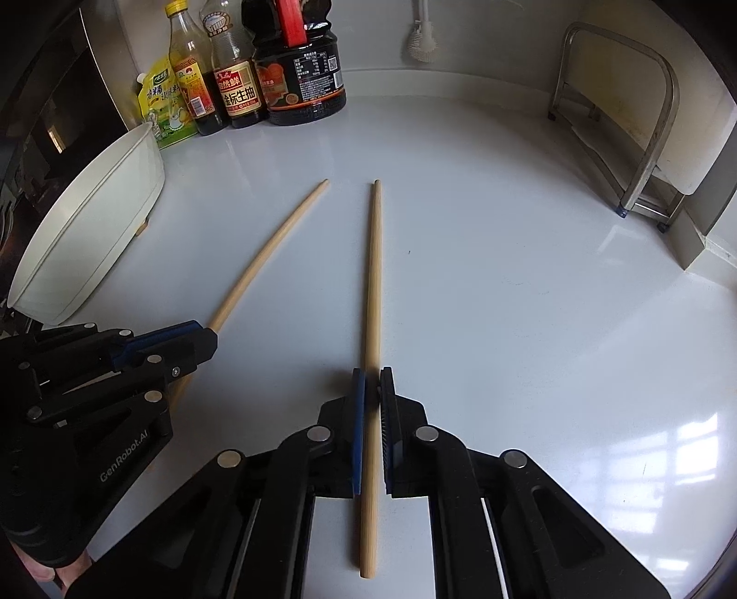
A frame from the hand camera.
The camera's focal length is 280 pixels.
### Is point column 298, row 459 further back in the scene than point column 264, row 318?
No

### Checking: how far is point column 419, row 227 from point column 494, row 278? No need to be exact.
57 mm

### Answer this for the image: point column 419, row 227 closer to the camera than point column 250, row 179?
Yes

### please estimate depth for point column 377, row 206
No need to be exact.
183 mm

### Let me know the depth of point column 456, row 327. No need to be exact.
139 mm

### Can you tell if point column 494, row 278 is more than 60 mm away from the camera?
Yes

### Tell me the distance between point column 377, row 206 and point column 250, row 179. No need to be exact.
130 mm

